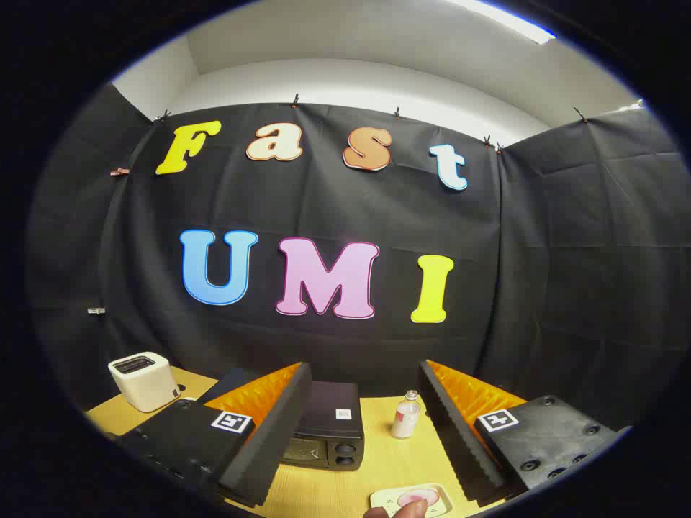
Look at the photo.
Q: quick q: the shut oven located at (329, 424) farther from cam than the spot at pixel (431, 291)? (yes/no)
A: no
Q: The spot at pixel (335, 346) — depth?
A: The range from the camera to the spot at pixel (335, 346) is 79.4 cm.
Q: Please tell me the depth of the spot at pixel (378, 178) as seen from the camera.
A: The distance between the camera and the spot at pixel (378, 178) comes out to 86.7 cm.
Q: Estimate the camera's range to the spot at pixel (497, 377).
A: The range from the camera to the spot at pixel (497, 377) is 76.4 cm.
Q: the spot at pixel (358, 222) further than 60 cm from cam
(yes/no)
A: yes
Q: distance camera the spot at pixel (522, 355)
A: Seen from the camera, the spot at pixel (522, 355) lies at a depth of 69.6 cm.
